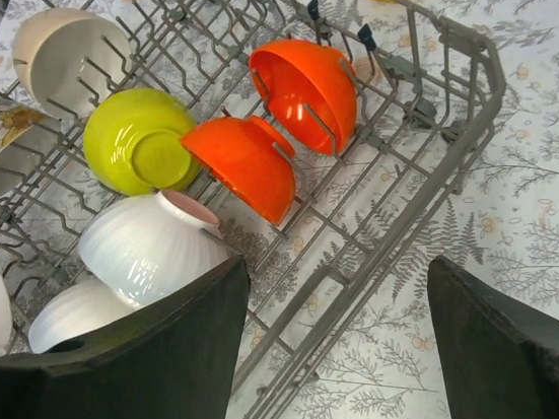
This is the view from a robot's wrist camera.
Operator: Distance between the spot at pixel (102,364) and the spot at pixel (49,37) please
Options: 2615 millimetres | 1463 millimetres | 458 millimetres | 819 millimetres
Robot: 458 millimetres
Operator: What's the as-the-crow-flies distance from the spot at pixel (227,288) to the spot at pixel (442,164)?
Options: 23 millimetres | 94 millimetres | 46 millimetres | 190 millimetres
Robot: 190 millimetres
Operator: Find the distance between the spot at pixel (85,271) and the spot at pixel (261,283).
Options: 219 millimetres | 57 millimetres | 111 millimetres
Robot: 219 millimetres
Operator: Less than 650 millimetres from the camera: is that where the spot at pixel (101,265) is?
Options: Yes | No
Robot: Yes
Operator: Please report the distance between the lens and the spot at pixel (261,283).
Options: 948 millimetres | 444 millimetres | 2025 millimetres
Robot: 444 millimetres
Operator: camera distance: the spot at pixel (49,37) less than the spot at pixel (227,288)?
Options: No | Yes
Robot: No
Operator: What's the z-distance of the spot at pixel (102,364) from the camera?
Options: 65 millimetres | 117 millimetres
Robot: 65 millimetres
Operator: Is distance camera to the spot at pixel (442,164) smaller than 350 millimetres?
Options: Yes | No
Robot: Yes
